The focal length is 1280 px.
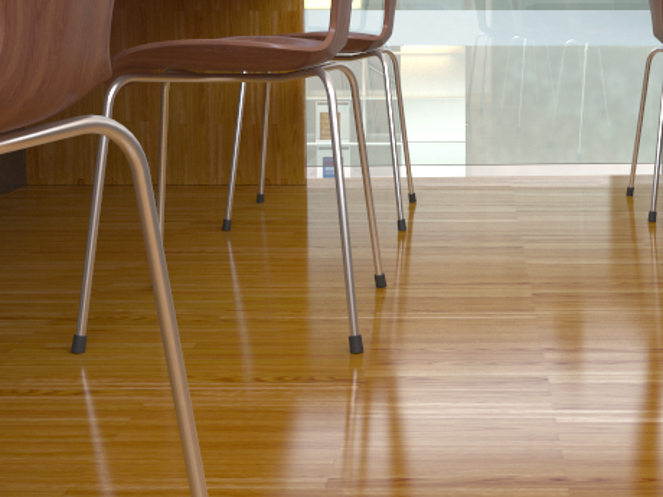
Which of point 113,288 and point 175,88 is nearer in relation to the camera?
point 113,288

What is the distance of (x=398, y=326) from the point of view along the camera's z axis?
1.81 metres

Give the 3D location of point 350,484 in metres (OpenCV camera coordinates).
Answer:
(0.02, 0.22, 1.21)

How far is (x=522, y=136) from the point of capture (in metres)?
3.46

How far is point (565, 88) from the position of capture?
3.43 meters

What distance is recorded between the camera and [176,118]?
3.37 meters

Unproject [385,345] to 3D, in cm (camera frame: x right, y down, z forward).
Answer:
(7, 13, 171)

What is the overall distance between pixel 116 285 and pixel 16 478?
0.89m

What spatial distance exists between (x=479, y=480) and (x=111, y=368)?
0.60 meters

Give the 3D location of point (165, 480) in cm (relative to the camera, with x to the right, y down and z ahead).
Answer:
(-15, 22, 124)

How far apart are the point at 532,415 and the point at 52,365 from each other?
62 centimetres

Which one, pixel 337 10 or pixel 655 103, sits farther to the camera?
pixel 655 103

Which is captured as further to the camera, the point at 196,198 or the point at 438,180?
the point at 438,180

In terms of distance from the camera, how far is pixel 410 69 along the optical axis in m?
3.43

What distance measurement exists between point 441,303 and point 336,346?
0.95 ft

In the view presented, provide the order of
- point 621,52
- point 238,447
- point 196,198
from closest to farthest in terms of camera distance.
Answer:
point 238,447 → point 196,198 → point 621,52

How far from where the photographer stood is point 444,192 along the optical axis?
3189 millimetres

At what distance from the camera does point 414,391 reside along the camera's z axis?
4.91 feet

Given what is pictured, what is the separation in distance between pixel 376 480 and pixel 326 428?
166 millimetres

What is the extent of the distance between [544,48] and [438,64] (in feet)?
0.95

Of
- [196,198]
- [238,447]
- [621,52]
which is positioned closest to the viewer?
[238,447]

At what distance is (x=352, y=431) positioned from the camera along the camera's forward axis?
1.36 metres

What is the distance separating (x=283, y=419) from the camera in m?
1.41
